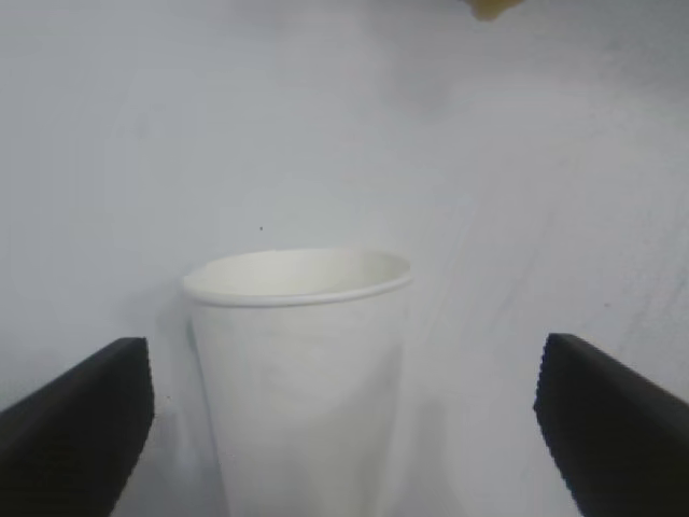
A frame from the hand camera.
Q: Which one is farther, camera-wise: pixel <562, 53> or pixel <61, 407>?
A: pixel <562, 53>
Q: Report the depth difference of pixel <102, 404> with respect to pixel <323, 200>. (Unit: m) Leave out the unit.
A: -0.09
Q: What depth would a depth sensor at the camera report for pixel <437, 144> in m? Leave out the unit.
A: 0.18
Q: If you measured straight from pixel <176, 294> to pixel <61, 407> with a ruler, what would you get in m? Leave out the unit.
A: 0.11
